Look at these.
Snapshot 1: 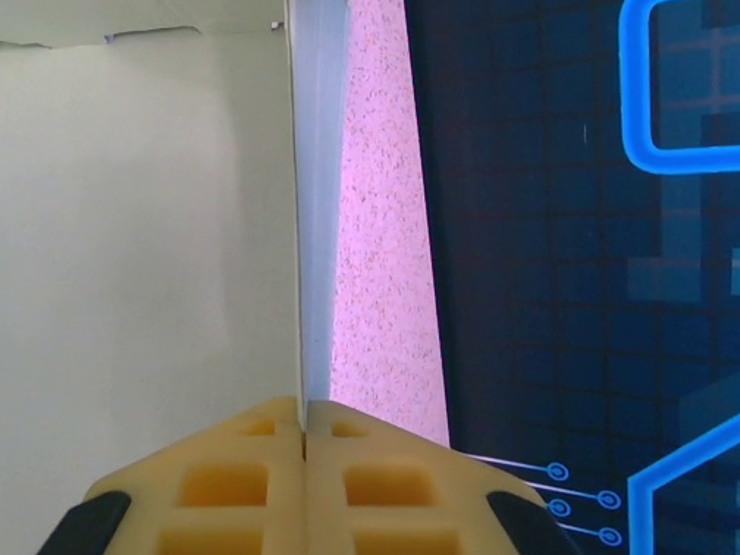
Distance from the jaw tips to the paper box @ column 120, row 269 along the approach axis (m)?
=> 0.054 meters ahead.
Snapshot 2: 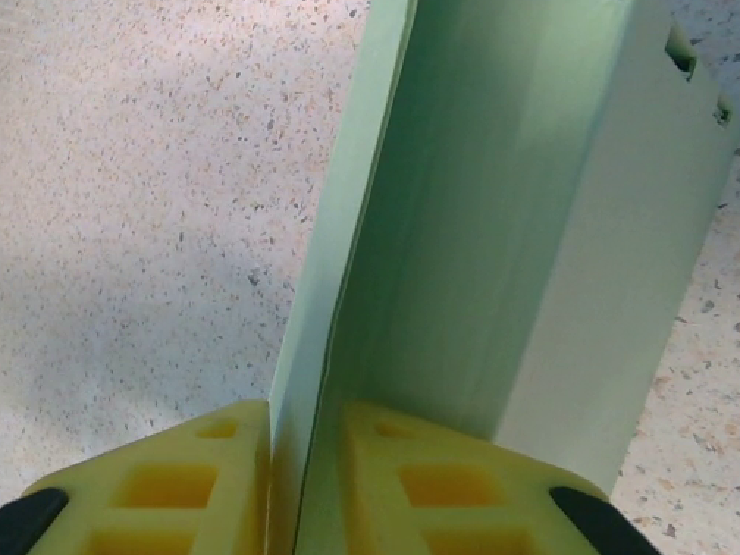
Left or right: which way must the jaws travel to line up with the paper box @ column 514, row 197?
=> I'd say right.
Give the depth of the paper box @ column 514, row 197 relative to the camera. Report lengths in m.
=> Maybe 0.082 meters.
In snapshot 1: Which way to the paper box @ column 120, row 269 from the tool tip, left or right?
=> I'm going with left.
